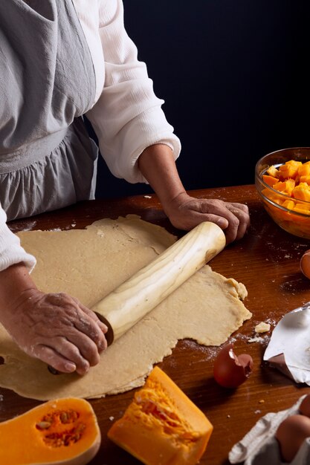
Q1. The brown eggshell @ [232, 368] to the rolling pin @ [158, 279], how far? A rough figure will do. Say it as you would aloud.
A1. Nineteen centimetres.

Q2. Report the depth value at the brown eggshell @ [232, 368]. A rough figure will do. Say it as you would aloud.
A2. One hundred seven centimetres.

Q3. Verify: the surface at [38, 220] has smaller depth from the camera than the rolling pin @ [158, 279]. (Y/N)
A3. N.

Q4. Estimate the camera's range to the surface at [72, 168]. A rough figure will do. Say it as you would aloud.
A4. One hundred forty-eight centimetres.

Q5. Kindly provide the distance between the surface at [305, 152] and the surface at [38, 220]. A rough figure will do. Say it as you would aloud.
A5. Forty-six centimetres.

